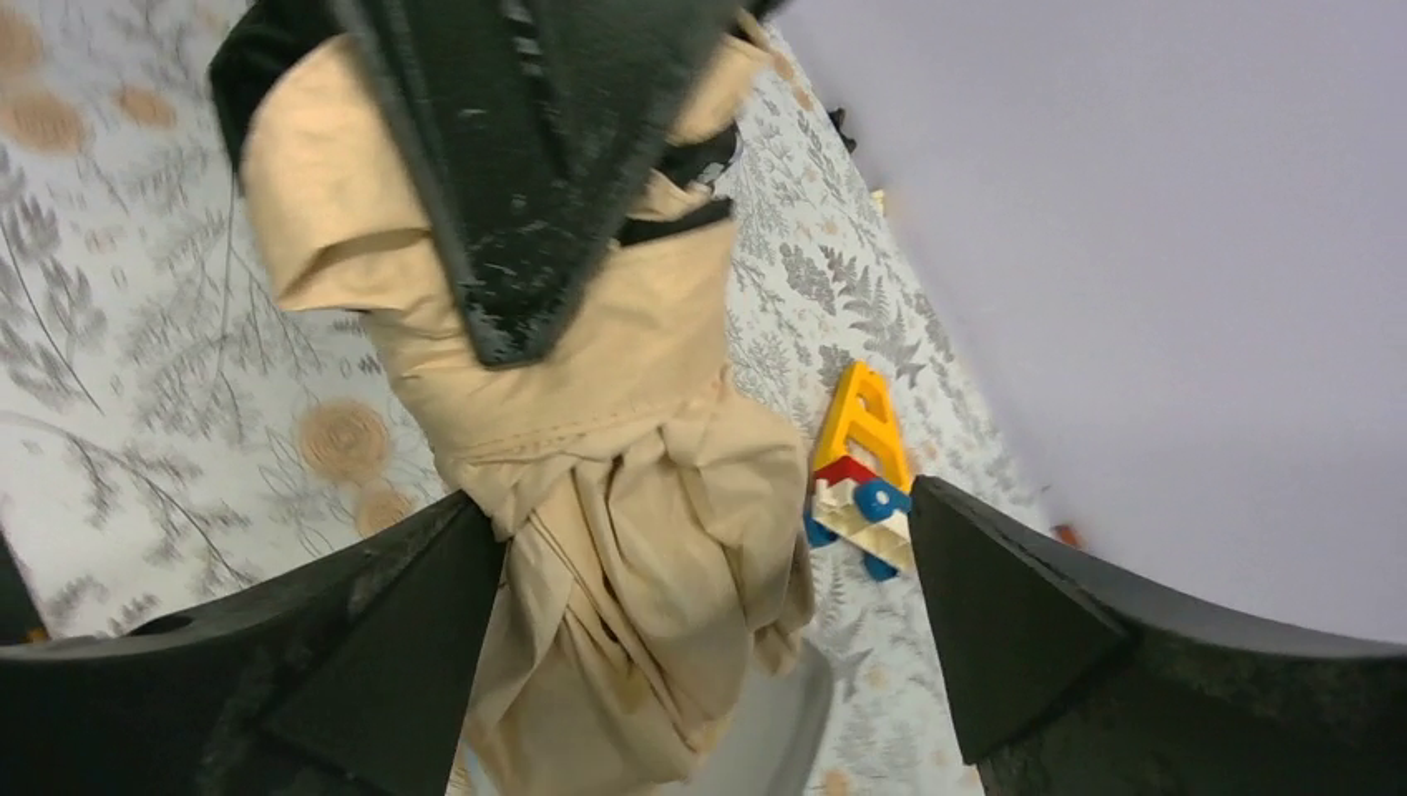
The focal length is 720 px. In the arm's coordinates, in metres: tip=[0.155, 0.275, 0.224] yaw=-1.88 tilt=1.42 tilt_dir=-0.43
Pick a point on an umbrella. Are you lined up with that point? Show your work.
Umbrella: at (616, 499)
Spot straight below the gripper: (706, 494)
Offset right in the picture ≈ -0.025 m
Offset up in the picture ≈ -0.009 m
Picture right, in the arm's axes = (cos(yaw), sin(yaw)) = (cos(-1.88), sin(-1.88)) = (-0.304, -0.953)
Picture up, in the arm's axes = (-sin(yaw), cos(yaw)) = (0.953, -0.304)
Move = offset right × picture right + offset up × picture up = -0.025 × (-0.304, -0.953) + (-0.009) × (0.953, -0.304) = (-0.001, 0.027) m
Target = tip + move = (0.155, 0.275) + (-0.001, 0.027) = (0.154, 0.302) m
Distance to move = √((-0.001)² + 0.027²) = 0.027 m
Lined up (within 0.02 m)? 0.027 ≥ 0.02, so no
